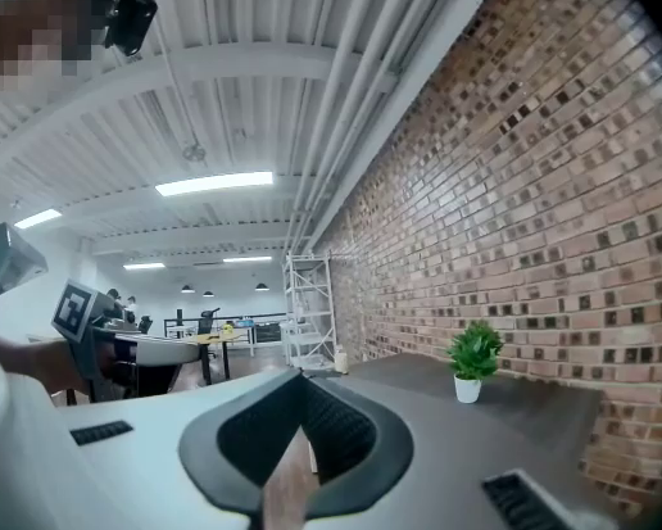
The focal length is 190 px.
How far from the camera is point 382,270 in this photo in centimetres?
163.4

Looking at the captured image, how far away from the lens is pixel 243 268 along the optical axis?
456.0 cm

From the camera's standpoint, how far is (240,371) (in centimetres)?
296.4

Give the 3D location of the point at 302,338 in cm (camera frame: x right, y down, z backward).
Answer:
(-45.6, 120.5, -302.6)

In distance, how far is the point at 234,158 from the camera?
1.977 metres

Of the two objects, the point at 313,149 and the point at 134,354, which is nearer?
the point at 134,354

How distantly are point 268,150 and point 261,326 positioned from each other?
4.148 m

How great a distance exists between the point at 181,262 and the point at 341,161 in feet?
13.924

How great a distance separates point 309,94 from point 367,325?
2.250 m

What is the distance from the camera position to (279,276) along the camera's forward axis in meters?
4.743

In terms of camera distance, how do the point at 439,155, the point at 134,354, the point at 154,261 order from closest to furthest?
1. the point at 134,354
2. the point at 439,155
3. the point at 154,261

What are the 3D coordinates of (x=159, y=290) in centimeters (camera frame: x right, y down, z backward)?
(-425.3, 62.9, -369.8)

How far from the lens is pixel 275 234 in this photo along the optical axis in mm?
3853

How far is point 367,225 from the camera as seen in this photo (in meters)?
1.841

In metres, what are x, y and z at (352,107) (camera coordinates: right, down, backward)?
(0.188, -1.146, -1.204)

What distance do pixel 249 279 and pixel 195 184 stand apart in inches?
133.01

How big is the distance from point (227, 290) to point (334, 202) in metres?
3.449

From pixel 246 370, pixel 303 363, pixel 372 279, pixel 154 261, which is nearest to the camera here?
pixel 372 279

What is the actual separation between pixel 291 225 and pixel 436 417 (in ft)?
10.120

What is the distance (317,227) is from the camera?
3.579 metres

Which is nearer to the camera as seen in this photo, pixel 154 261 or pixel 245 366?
pixel 245 366

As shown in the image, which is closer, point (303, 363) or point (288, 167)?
point (288, 167)

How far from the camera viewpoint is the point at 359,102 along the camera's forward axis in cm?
121.4
